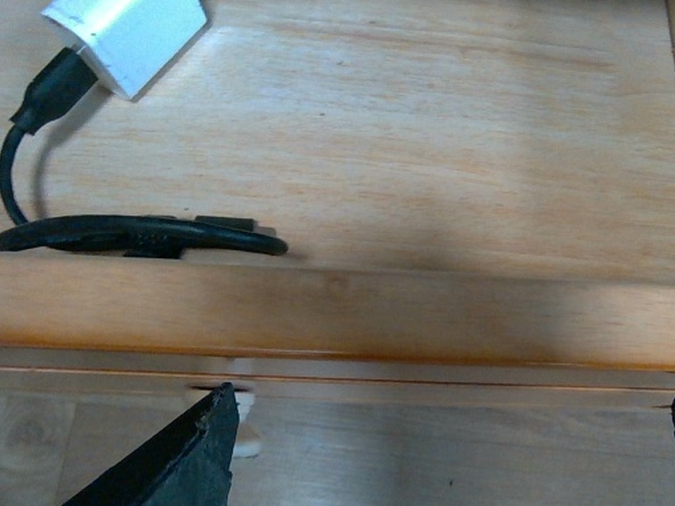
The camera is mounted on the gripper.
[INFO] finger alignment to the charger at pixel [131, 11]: left: 11 cm, then up: 6 cm
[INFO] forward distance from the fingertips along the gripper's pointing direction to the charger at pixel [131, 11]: 14 cm
